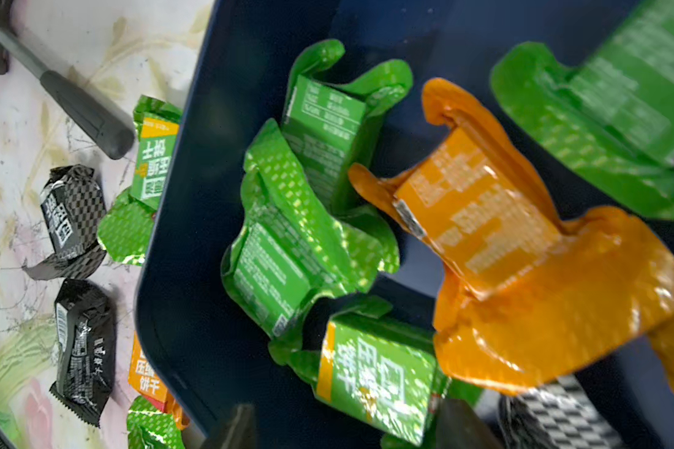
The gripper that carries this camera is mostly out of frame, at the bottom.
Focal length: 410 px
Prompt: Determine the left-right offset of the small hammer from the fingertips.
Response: Left by 135 mm.

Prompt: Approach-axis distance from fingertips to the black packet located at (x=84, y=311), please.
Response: Approximately 138 mm.

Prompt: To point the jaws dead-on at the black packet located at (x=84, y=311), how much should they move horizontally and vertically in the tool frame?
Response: Left by 165 mm / down by 92 mm.

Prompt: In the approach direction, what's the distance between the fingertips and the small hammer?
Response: Approximately 159 mm.

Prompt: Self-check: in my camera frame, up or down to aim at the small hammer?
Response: Up.

